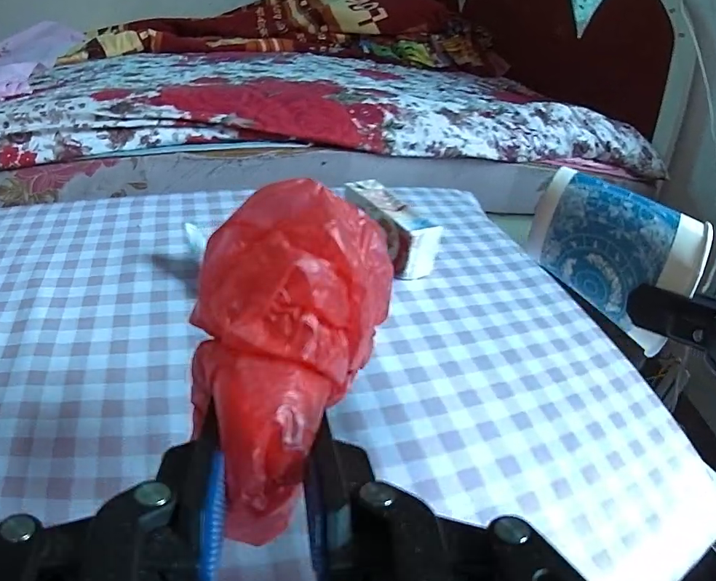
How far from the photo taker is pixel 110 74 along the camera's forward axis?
70.6 centimetres

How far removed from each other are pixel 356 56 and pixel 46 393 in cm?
134.4

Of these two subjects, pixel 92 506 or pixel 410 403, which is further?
pixel 410 403

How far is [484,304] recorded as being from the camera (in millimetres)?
392

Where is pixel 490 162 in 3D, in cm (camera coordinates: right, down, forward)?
(22.6, -20.7, 69.5)

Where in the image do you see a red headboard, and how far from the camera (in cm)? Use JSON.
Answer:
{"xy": [568, 33], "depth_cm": 108.3}

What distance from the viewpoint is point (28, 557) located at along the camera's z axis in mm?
48

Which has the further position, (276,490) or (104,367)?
(104,367)

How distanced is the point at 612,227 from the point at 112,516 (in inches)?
8.10

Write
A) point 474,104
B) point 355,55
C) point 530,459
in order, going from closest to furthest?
1. point 530,459
2. point 474,104
3. point 355,55

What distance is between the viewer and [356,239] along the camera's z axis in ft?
0.38

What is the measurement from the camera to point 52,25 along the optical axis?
113.9 cm

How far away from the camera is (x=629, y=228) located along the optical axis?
171 mm

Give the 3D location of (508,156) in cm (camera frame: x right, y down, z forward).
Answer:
(26.2, -22.2, 70.5)

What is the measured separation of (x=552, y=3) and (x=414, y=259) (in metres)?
1.27

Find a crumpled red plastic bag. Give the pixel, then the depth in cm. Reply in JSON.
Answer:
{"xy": [292, 302], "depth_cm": 10.0}

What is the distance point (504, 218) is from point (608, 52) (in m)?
0.71

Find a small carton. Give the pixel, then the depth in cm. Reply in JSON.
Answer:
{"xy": [404, 237], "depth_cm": 38.2}

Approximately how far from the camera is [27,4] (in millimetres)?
1189

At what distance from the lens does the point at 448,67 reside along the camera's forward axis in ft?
4.28
